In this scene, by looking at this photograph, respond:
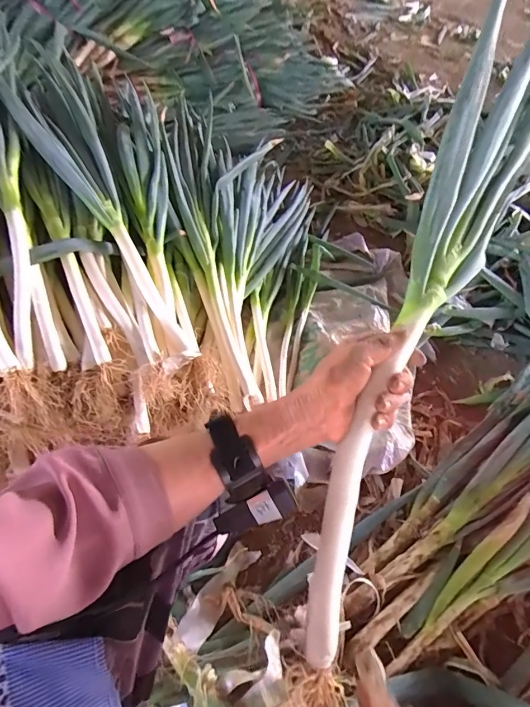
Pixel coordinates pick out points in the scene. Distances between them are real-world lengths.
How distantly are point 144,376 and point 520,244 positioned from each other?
3.716ft

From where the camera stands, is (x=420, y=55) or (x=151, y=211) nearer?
(x=151, y=211)

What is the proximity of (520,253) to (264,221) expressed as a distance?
2.502 ft

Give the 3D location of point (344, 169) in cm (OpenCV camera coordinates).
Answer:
(29.5, -66.3, 145.2)

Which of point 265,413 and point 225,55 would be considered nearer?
point 265,413

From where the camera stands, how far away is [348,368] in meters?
0.326

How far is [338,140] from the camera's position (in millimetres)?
1577

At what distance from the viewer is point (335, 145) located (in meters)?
1.538

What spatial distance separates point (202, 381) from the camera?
2.615 ft

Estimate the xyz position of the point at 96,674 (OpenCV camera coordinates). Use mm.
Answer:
(-133, 257, 308)

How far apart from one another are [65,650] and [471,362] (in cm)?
103.3

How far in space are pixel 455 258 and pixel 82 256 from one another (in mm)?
689

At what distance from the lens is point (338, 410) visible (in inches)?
12.83

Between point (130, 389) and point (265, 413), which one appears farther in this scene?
point (130, 389)

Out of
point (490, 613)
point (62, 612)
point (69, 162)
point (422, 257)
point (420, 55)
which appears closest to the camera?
point (62, 612)

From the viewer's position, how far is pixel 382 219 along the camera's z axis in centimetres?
130.1

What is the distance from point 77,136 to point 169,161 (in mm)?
216

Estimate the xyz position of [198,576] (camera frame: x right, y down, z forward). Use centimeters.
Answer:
(-11.3, 38.6, 66.1)

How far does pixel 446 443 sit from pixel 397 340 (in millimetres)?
621

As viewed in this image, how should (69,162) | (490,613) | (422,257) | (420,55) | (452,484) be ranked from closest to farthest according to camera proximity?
(422,257)
(490,613)
(452,484)
(69,162)
(420,55)

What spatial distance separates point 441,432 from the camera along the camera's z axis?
0.864 metres

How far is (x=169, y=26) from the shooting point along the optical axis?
53.81 inches

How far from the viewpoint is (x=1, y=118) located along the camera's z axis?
0.834 meters
